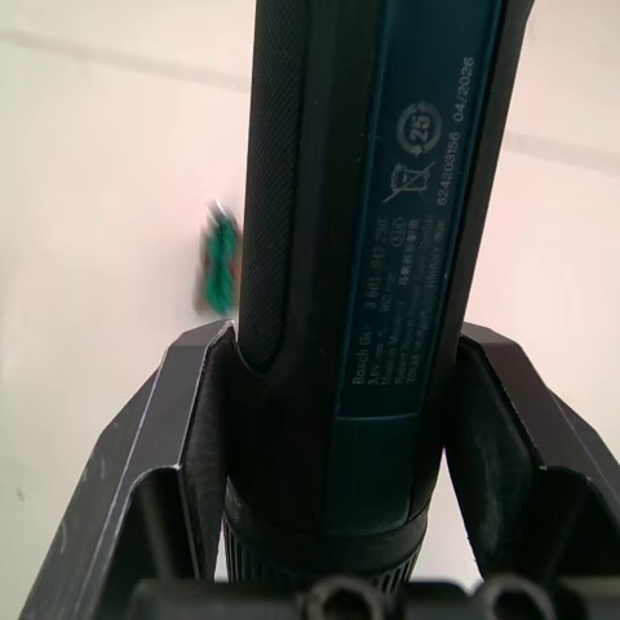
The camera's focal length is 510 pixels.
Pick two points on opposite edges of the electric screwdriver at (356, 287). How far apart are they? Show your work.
Physical size ≈ 3.2 cm
Endpoints: (241, 280), (467, 295)
Apparent size = sqrt((467 - 241)^2 + (295 - 280)^2) = 226 px
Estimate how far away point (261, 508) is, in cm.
8.1
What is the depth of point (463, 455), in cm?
7.8
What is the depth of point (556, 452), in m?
0.061
